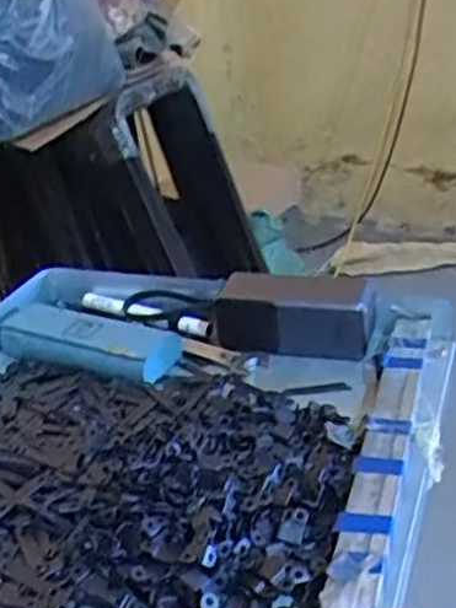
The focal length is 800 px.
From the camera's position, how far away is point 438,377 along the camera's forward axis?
0.631 m

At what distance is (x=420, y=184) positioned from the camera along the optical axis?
2.639 meters

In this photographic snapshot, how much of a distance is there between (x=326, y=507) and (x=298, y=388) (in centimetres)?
15.7

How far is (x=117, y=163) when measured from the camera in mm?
1572

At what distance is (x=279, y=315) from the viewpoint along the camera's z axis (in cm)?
66.6

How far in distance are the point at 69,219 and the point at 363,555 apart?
1333mm

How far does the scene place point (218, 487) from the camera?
1.611ft

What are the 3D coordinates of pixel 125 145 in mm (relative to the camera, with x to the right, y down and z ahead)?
(-188, -289, 1526)

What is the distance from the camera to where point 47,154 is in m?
1.608

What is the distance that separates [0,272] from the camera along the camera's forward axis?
183.4 centimetres

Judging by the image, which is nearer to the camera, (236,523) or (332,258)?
(236,523)

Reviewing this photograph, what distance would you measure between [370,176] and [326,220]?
20.7cm

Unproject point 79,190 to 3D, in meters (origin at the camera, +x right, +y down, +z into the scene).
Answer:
(-0.306, -0.229, 1.688)

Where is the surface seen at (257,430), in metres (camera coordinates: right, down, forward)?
(0.021, 0.090, 0.562)

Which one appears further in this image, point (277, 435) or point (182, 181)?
point (182, 181)

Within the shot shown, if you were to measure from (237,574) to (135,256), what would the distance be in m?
1.326

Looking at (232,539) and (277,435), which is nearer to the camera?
(232,539)

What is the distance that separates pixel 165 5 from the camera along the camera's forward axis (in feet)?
5.590

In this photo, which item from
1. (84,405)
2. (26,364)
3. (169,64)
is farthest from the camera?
(169,64)

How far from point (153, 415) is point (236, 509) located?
143 mm

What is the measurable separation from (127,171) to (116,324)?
0.912 metres

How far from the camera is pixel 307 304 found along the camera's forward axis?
25.86 inches

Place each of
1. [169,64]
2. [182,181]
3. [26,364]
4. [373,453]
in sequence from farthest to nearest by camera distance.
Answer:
1. [182,181]
2. [169,64]
3. [26,364]
4. [373,453]
